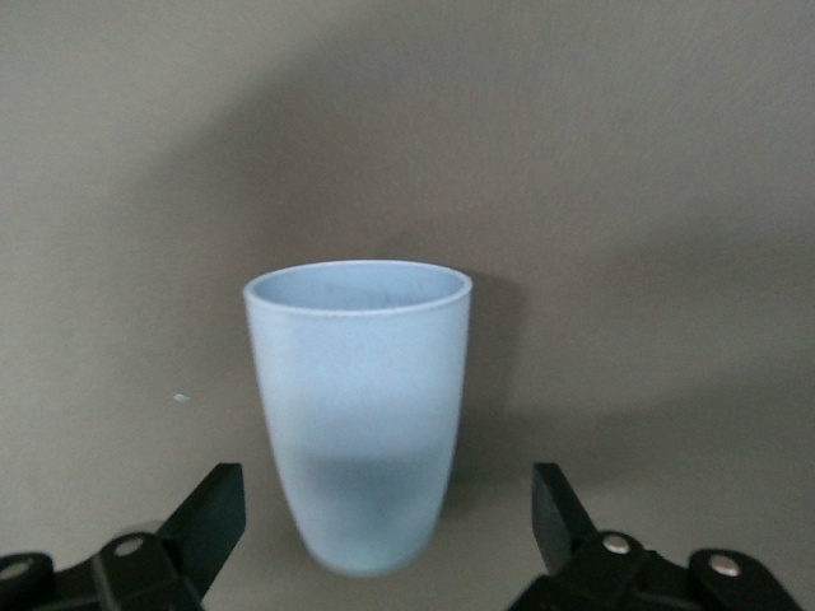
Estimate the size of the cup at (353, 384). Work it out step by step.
Real span ~ 12.0 cm
Opposite edges: (345, 572), (359, 261)
Apparent span = sqrt((359 - 345)**2 + (572 - 261)**2) = 311 px
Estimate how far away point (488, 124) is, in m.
0.193
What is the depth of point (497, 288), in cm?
20.3
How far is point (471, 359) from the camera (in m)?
0.211
